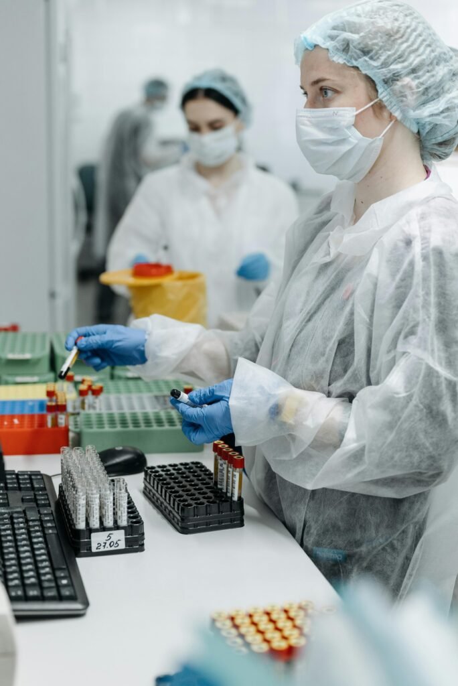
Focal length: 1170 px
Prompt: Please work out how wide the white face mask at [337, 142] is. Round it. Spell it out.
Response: fifteen centimetres

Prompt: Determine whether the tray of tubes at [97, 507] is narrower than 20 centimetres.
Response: yes

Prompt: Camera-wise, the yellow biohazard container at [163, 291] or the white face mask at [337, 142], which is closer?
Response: the white face mask

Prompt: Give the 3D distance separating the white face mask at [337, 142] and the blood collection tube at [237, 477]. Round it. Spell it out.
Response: fifty-four centimetres

